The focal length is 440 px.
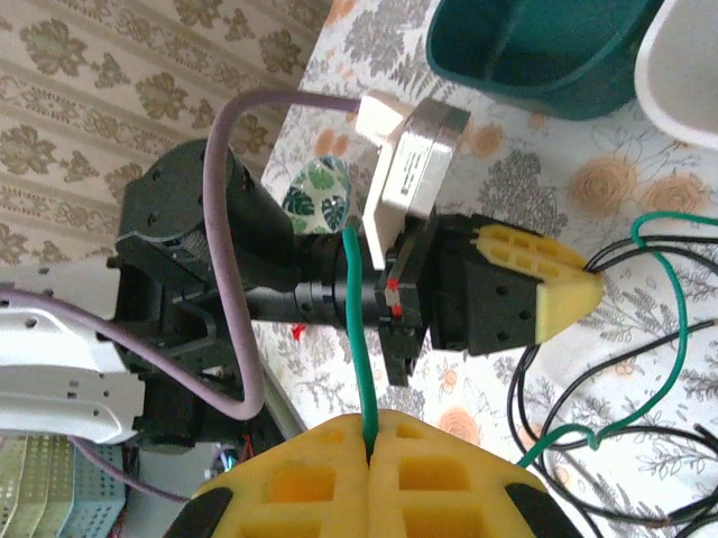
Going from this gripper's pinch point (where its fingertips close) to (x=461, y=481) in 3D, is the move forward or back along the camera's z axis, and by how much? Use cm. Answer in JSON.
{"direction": "back", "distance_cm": 2.4}

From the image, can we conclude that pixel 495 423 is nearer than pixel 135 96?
Yes

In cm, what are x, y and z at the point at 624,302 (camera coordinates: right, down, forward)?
(15.0, 1.9, 24.8)

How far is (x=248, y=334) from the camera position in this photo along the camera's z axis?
0.501 feet

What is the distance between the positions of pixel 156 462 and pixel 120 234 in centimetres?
69.0

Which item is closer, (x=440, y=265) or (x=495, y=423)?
(x=440, y=265)

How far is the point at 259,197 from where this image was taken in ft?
0.679

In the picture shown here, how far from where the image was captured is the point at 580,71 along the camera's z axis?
22.8 centimetres

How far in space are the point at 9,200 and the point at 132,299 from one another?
0.494m

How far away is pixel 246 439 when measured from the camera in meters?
0.509

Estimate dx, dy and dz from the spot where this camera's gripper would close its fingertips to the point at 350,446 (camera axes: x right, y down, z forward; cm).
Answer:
(-0.3, -0.5, -1.9)

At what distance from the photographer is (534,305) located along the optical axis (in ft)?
0.661

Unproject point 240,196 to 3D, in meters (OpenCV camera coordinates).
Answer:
(-0.053, -0.031, 0.191)

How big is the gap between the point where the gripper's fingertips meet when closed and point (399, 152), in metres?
0.122

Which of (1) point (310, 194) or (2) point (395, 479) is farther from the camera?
(1) point (310, 194)

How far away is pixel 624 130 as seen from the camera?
0.270 metres

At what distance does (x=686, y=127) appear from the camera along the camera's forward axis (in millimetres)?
185

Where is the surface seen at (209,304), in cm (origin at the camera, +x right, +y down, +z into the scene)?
(-8.5, 2.0, 24.4)

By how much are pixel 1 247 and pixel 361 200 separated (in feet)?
1.775

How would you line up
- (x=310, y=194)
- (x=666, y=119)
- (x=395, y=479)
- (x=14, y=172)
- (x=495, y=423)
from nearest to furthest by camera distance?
(x=395, y=479) → (x=666, y=119) → (x=495, y=423) → (x=310, y=194) → (x=14, y=172)

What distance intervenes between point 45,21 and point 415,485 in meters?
0.712

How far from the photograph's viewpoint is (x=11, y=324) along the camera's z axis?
0.236 m

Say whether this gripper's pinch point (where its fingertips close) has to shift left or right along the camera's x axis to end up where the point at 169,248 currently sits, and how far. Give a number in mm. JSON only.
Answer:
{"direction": "left", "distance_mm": 87}

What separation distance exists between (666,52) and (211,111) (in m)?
0.626

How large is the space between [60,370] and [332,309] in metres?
0.290

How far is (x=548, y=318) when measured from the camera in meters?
0.203

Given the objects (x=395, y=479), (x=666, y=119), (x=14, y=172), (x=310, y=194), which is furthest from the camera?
(x=14, y=172)
